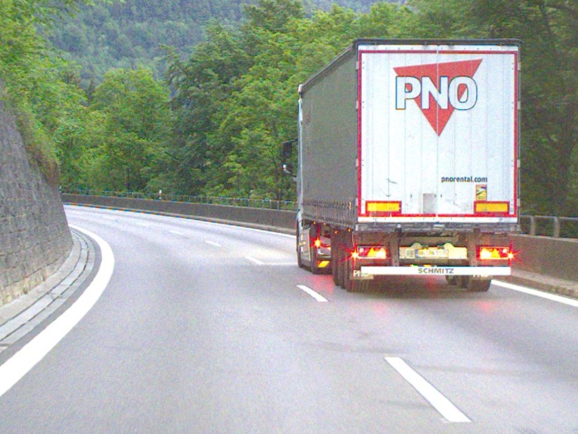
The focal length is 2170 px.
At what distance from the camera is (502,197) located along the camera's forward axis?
32798 millimetres

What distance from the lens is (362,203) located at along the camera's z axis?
35.7 meters

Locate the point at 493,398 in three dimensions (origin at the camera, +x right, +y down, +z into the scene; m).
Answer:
(1.60, 1.41, 16.99)

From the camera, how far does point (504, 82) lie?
32.7 meters

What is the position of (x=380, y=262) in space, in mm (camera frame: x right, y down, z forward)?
(1467, 719, 34916)

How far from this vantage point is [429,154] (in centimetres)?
3269

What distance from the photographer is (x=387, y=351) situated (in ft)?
72.9

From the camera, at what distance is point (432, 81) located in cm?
3271

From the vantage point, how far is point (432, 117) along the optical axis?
107 feet

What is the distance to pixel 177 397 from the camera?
16.9m

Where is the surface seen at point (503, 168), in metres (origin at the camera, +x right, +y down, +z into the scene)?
(3.22, -0.72, 32.77)

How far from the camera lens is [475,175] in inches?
1289
